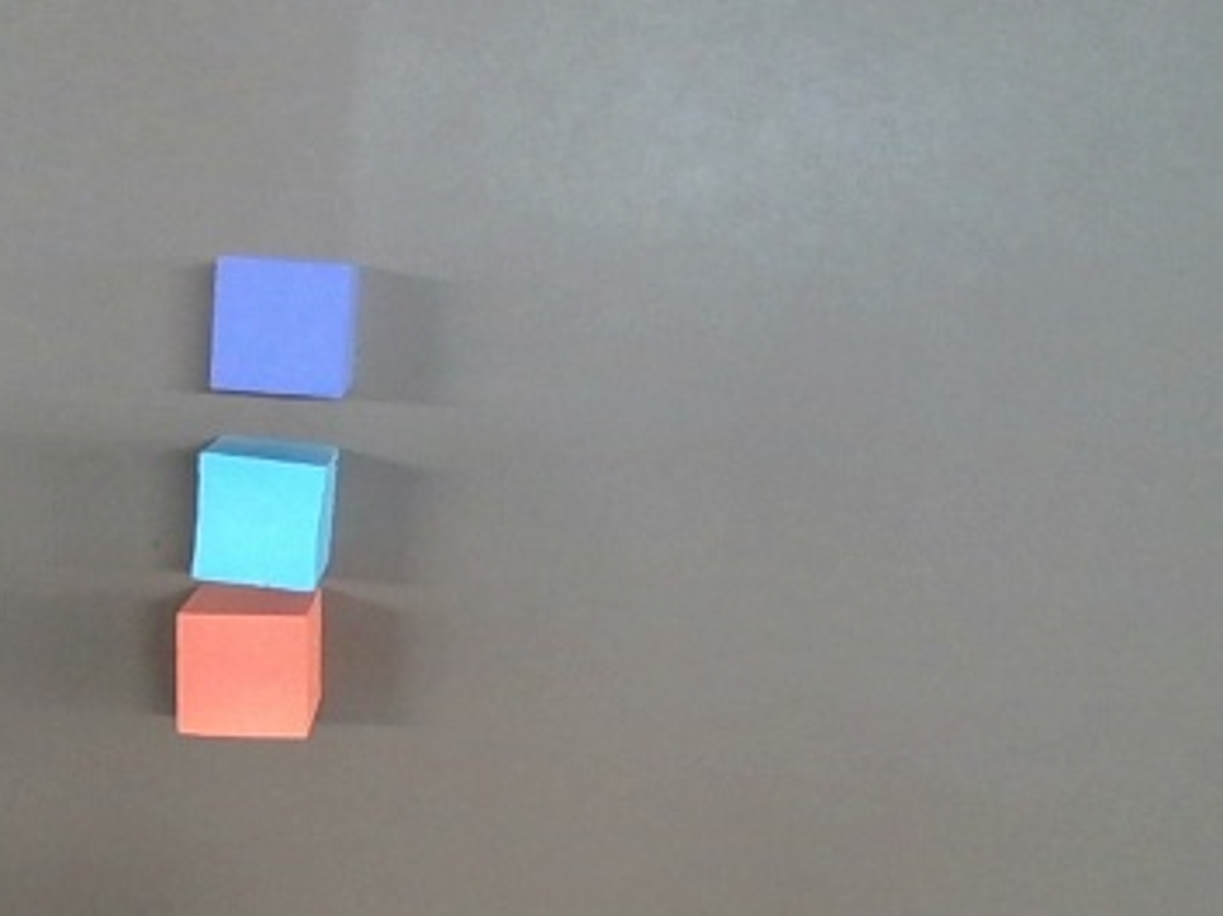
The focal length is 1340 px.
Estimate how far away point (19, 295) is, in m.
0.666
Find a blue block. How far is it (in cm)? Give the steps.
Position in the image: (281, 312)
Edges: (212, 322), (353, 331)
Span in the image = √((353 - 212)² + (331 - 322)²) = 141 px
True span ≈ 6.4 cm
Depth = focal length · true span / span in the image = 1340 · 6.4 / 141 = 60.8 cm
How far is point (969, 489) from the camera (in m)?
0.664
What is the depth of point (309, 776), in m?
0.705
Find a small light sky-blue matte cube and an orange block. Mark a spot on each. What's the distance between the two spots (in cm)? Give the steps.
Small light sky-blue matte cube: at (260, 492), depth ≈ 62.2 cm
Orange block: at (253, 648), depth ≈ 63.3 cm
Difference in the image plane ≈ 7.4 cm
Depth difference = 63.3 - 62.2 = 1.1 cm
Distance = √(difference in the image plane² + depth difference²) = √(7.4² + 1.1²) = 7.5 cm
